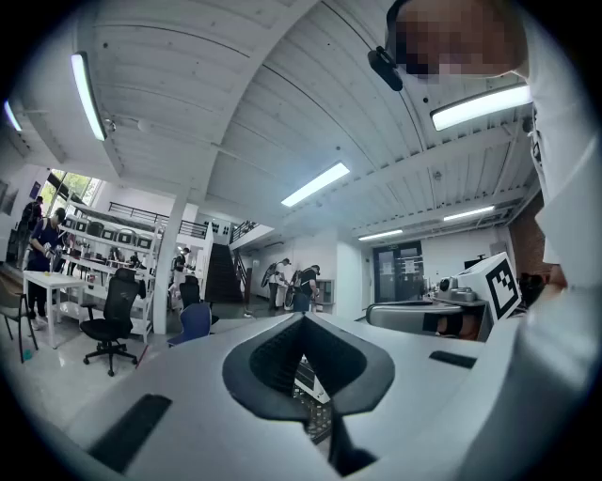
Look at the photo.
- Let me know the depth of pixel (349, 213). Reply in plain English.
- The distance between the lens and pixel (349, 213) is 335.8cm.
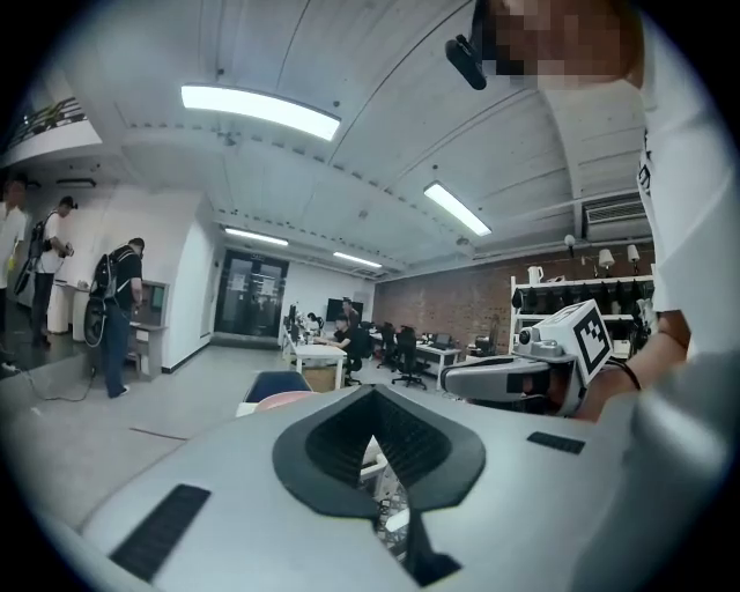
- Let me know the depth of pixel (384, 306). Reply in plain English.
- The distance between the lens and pixel (384, 306) is 553.4cm.
